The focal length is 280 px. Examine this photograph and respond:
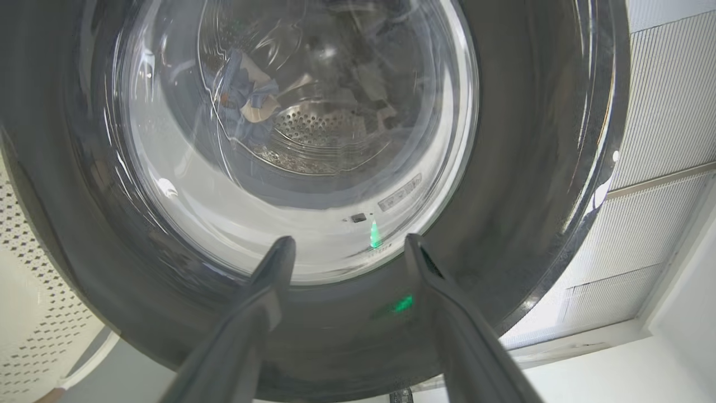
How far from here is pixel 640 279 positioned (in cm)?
178.5

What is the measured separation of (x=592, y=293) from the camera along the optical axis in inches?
70.74

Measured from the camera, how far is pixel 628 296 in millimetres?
1855

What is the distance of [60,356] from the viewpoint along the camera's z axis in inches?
10.92

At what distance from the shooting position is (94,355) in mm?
276

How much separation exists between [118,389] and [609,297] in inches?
103.74

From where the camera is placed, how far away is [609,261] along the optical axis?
1709 mm

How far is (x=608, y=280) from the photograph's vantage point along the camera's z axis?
70.15 inches

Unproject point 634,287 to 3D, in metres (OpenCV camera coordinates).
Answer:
(1.967, 0.657, 1.818)

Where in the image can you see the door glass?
(246, 101)

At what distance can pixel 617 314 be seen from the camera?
1888 millimetres

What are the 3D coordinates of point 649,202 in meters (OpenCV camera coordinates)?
(1.685, 0.046, 1.479)
